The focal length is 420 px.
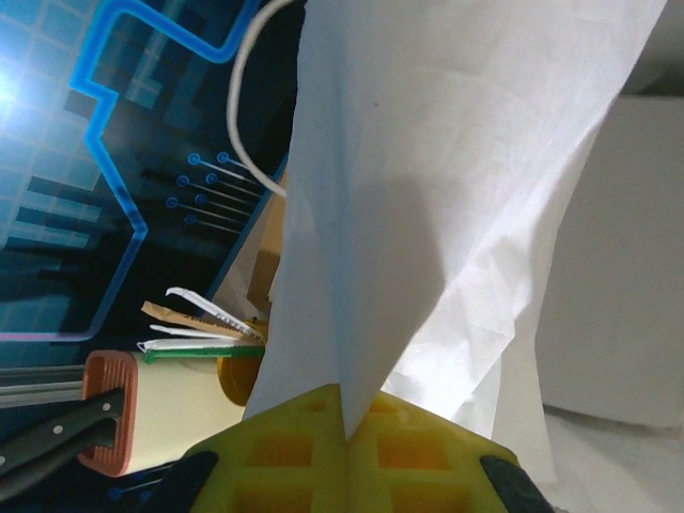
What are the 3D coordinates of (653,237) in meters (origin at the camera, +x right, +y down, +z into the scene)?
(0.189, -0.011, 0.250)

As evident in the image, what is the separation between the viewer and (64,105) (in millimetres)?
464

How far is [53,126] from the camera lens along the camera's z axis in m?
0.47

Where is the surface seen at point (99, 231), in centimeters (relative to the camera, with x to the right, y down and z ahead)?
(-33.4, -3.4, 57.0)

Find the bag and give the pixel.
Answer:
(449, 214)

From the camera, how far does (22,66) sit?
0.43 metres

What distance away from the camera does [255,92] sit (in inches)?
23.10

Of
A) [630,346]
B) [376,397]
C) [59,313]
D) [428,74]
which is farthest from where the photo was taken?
[59,313]

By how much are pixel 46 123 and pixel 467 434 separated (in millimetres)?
560

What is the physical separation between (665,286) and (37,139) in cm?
60.2

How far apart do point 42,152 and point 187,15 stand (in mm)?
233

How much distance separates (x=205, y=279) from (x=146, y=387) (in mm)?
294

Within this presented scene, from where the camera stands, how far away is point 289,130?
25.77 inches

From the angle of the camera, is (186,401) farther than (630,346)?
Yes

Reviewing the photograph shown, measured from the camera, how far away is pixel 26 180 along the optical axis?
484 mm

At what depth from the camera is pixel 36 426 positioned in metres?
0.39

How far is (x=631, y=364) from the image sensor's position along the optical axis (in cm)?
24.3

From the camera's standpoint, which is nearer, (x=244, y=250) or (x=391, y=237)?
(x=391, y=237)
